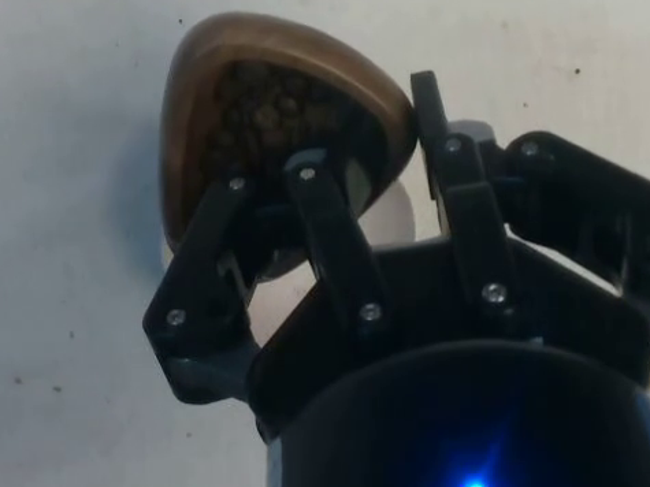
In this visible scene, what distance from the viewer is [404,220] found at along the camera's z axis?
41.0 cm

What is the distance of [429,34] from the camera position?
403mm

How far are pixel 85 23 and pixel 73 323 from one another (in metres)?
0.165

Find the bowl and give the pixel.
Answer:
(274, 110)

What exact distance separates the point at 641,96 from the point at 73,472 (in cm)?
38.5

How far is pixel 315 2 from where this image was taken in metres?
0.387

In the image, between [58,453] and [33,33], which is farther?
[58,453]

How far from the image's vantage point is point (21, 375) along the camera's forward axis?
461mm

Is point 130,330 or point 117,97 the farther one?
point 130,330

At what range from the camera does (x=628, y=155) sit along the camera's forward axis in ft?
1.481

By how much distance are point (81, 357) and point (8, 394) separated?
4.8 centimetres

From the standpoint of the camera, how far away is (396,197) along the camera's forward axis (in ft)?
1.346

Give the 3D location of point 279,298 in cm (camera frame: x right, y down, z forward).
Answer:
(-2.4, 3.0, 44.5)

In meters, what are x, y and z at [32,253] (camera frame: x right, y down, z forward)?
(-0.152, 0.005, 0.426)

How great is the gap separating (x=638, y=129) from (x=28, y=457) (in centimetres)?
38.9

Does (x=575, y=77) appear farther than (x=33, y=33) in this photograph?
Yes

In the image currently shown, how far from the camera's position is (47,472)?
19.56 inches

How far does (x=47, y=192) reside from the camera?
41.1 cm
